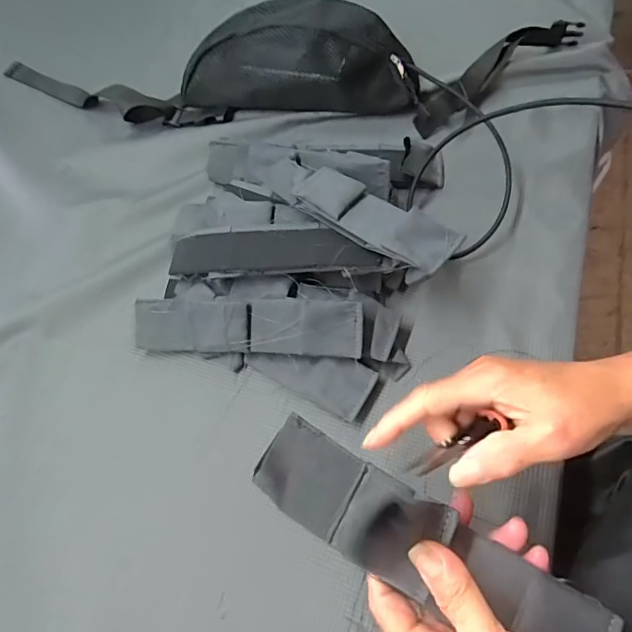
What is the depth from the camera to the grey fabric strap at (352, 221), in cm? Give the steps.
Edges: (273, 164), (448, 259)
Real span across the line of sight: about 17.2 cm
Span in the image = sqrt((448 - 273)^2 + (259 - 164)^2) = 199 px
Focal length: about 470 px
Depth = focal length * real span / span in the image = 470 * 17.2 / 199 = 40.6 cm
